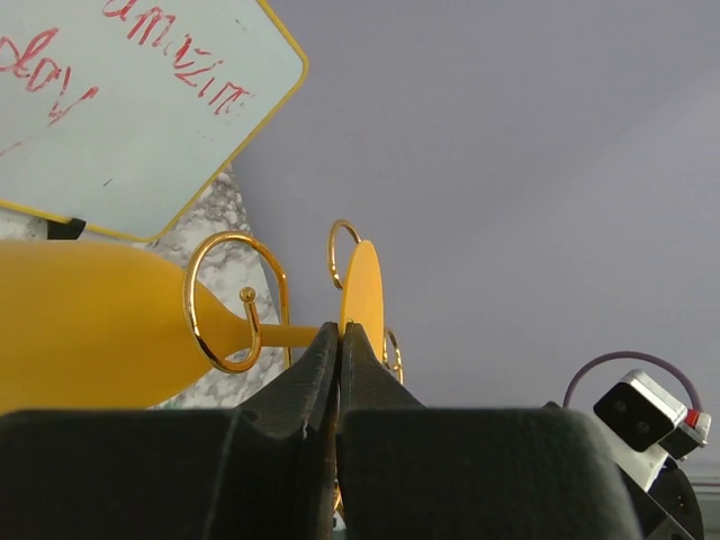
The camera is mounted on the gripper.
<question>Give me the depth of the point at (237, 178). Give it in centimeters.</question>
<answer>79.7 centimeters</answer>
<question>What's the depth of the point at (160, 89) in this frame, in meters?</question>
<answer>0.384 meters</answer>
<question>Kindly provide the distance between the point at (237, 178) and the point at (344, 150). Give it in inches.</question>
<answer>8.2 inches</answer>
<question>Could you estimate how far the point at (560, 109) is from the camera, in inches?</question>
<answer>24.7 inches</answer>
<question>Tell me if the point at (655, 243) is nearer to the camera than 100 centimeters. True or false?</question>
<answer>True</answer>
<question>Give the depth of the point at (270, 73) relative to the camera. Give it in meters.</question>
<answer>0.447 meters</answer>
